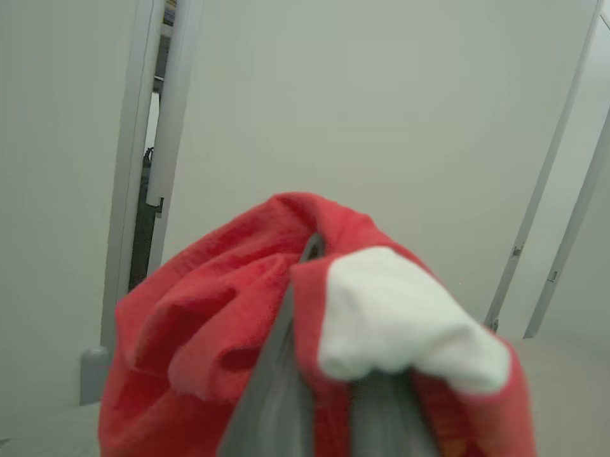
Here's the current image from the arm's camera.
The distance from the camera to the point at (516, 210) minus the distance to the point at (220, 162) comes out to 43.7 centimeters.
Of the point at (58, 127) and the point at (14, 417), the camera is farther from the point at (14, 417).
Straight-line distance, the point at (269, 169) to the point at (14, 417): 56.9 centimeters.
The estimated depth of the point at (178, 219) from the camera is 52.6 centimeters.
The z-distance from the camera to the point at (359, 98) is 59.2 centimeters.
